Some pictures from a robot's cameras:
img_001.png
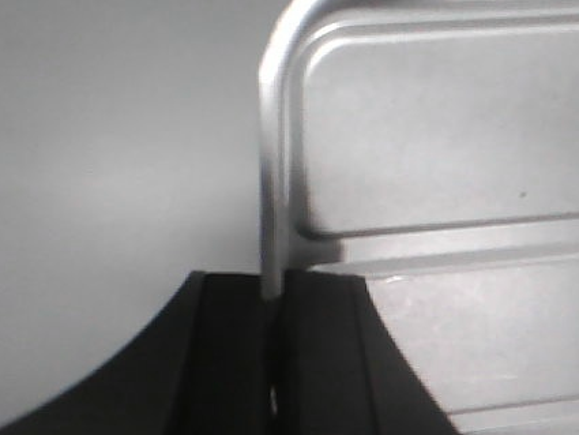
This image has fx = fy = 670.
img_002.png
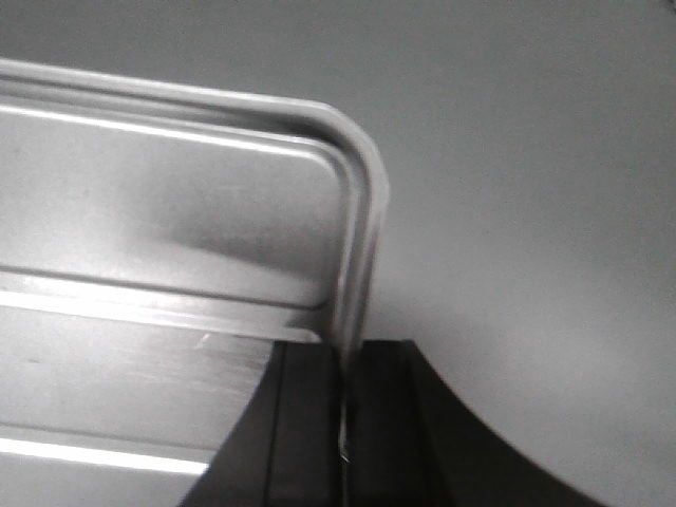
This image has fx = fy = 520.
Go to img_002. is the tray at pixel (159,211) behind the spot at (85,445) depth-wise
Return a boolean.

False

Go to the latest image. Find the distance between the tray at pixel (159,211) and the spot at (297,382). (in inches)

2.2 inches

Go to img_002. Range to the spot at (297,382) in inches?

3.8 inches

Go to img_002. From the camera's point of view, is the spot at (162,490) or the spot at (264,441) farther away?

The spot at (162,490)

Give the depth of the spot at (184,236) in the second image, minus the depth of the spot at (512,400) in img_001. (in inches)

-1.7 inches

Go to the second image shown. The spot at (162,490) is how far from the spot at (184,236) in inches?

3.4 inches

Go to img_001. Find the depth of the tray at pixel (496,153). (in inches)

5.9 inches

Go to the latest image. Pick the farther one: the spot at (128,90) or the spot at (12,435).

The spot at (12,435)

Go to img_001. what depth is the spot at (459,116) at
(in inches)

5.7 inches

